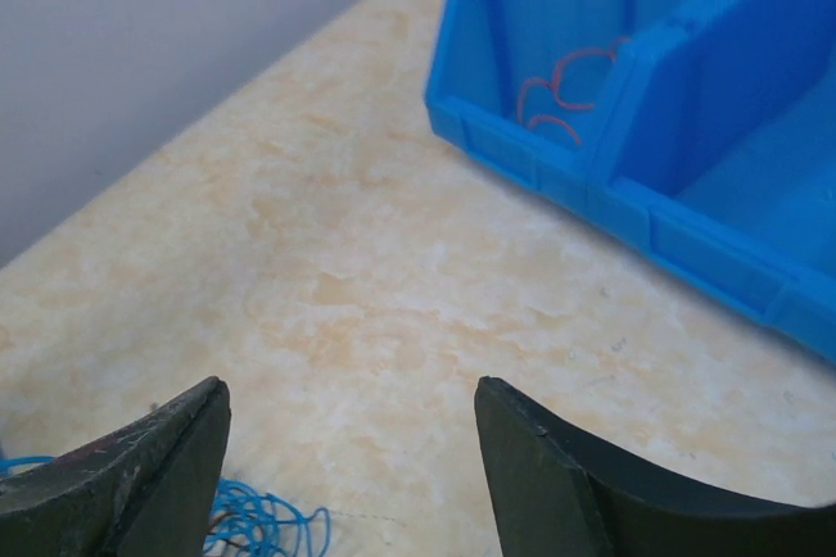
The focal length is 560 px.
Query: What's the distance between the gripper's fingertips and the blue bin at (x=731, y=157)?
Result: 0.336 metres
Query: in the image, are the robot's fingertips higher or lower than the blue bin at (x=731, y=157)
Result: lower
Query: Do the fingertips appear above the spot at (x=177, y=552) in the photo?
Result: yes
